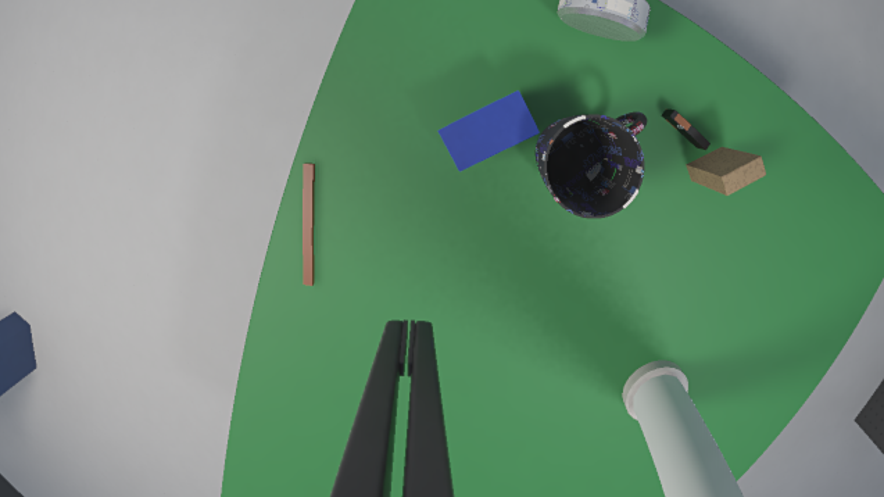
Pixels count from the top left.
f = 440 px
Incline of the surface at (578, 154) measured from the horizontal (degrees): 0
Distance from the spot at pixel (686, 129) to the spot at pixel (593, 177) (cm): 11
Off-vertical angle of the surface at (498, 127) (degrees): 90
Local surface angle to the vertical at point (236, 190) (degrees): 90
